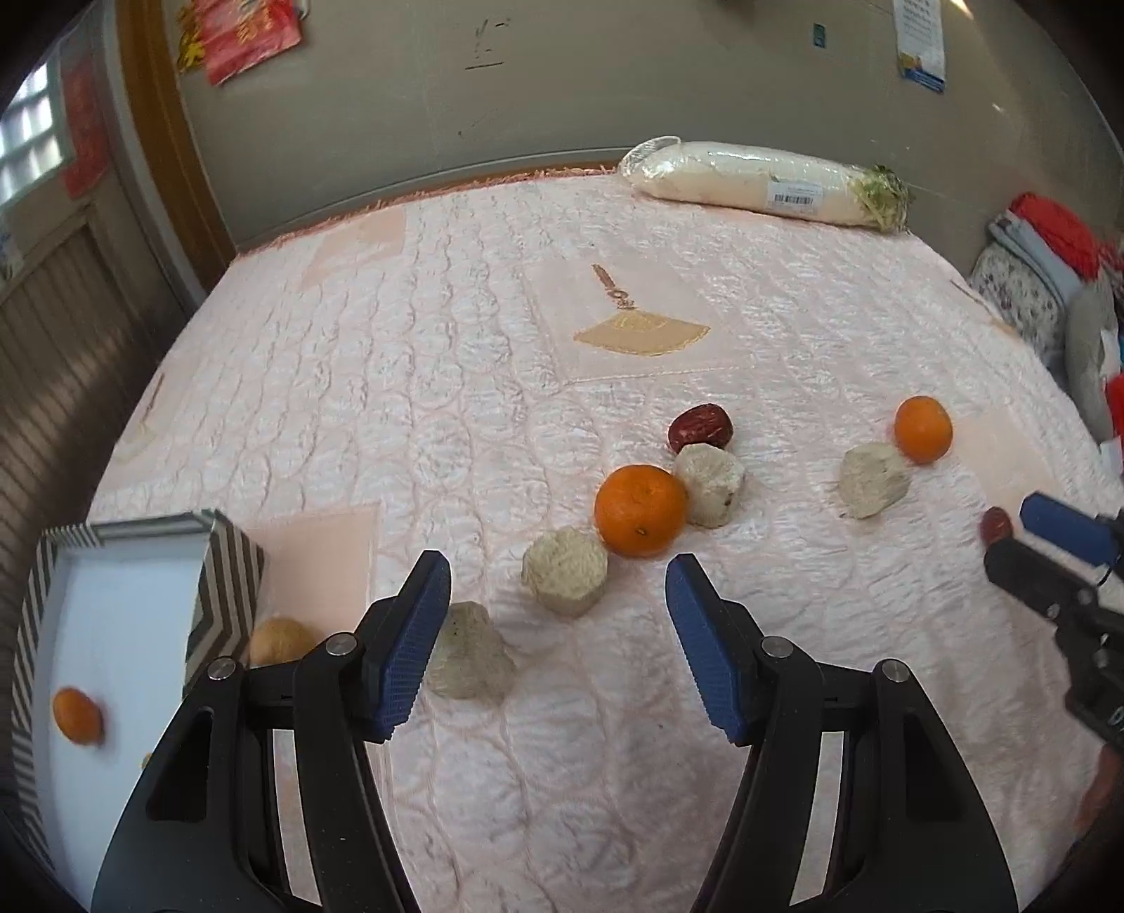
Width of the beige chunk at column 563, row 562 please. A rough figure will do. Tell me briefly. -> For the beige chunk at column 563, row 562, the width is 3 cm.
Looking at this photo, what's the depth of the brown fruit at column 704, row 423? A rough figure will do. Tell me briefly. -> The brown fruit at column 704, row 423 lies at roughly 17 cm from the camera.
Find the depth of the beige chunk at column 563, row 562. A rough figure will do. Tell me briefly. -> The distance between the lens and the beige chunk at column 563, row 562 is 14 cm.
